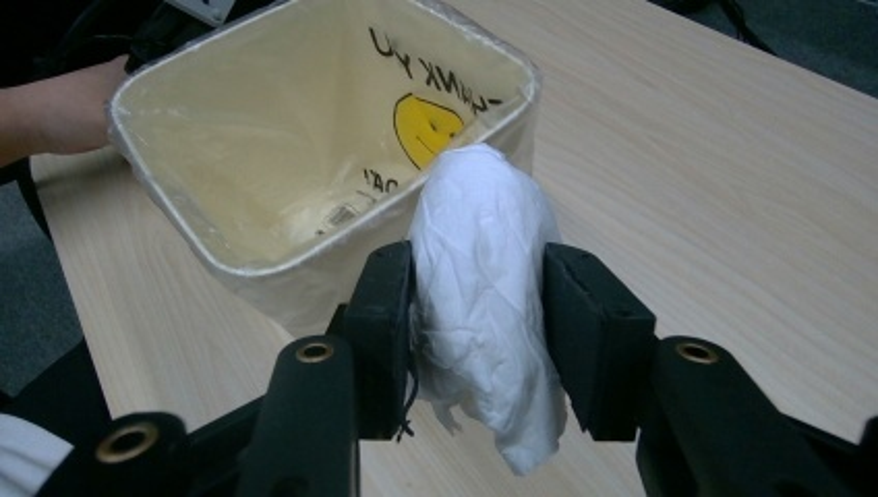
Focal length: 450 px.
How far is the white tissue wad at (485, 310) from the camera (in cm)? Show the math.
Actual span ≈ 6.4 cm
Opposite edges: (480, 145), (490, 427)
Span in pixels = √((490 − 480)² + (427 − 145)²) = 282 px
Depth = focal length × actual span ÷ span in pixels = 450 × 6.4 ÷ 282 = 10.2 cm
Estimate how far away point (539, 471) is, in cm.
23.9
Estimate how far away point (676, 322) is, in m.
0.280
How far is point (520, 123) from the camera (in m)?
0.185
